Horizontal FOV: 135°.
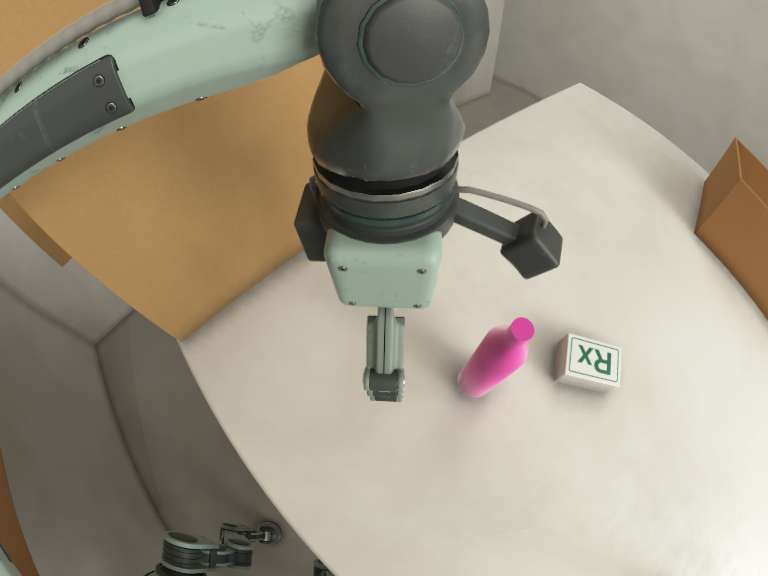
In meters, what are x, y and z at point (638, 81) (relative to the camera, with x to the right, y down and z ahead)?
(1.725, -1.400, 1.407)

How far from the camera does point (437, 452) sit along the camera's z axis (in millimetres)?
386

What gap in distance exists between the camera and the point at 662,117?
142.4cm

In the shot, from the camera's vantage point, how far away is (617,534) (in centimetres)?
29.2

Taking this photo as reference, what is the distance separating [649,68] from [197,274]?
102.74 inches

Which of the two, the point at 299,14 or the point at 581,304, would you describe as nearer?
the point at 299,14

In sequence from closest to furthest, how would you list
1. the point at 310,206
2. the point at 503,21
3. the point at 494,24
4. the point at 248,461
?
1. the point at 310,206
2. the point at 248,461
3. the point at 494,24
4. the point at 503,21

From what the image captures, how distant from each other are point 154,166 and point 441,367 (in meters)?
0.439

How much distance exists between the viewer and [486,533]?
32.5cm

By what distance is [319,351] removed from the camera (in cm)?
46.1

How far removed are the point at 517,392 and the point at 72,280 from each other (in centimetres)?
167.4

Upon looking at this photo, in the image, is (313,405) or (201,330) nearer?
(313,405)

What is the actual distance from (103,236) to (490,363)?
0.435 meters

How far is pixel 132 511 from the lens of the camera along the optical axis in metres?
0.755

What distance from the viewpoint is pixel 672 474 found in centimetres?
32.0

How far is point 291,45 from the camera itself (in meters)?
0.068

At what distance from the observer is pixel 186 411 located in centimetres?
110.4

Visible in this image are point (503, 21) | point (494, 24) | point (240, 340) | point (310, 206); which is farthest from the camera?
point (503, 21)

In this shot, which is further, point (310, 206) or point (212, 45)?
point (310, 206)

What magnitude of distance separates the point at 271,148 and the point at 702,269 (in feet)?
2.983

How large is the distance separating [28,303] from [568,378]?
6.169 feet

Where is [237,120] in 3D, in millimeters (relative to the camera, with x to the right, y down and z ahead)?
(-163, -187, 305)

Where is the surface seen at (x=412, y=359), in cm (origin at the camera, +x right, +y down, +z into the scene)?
(4.0, 10.1, 45.1)
